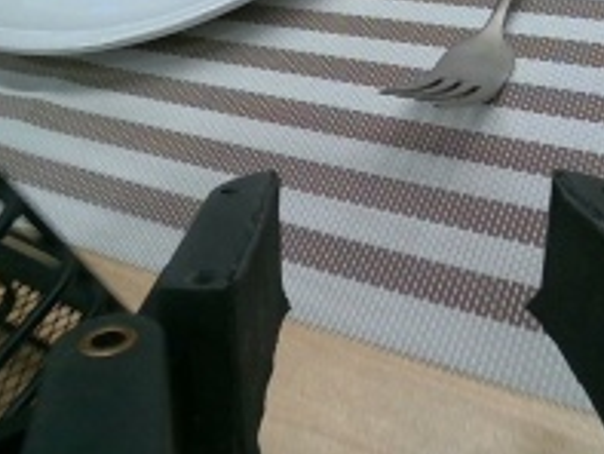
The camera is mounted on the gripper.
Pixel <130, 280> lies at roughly 188 mm from the camera.
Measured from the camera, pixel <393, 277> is 167 mm away.
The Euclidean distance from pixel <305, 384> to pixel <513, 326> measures 50 mm.
